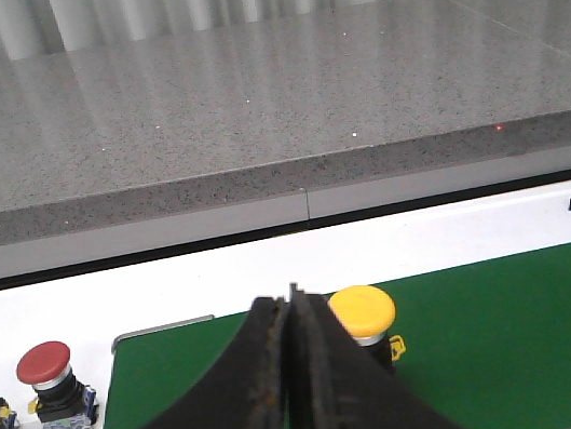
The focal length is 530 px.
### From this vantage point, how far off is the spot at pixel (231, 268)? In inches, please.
22.4 in or so.

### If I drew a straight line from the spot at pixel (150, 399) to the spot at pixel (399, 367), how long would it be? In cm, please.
roughly 16.8 cm

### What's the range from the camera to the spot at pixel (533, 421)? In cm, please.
30.8 cm from the camera.

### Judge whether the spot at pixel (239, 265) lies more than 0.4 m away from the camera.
Yes.

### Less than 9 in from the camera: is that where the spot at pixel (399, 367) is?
No.

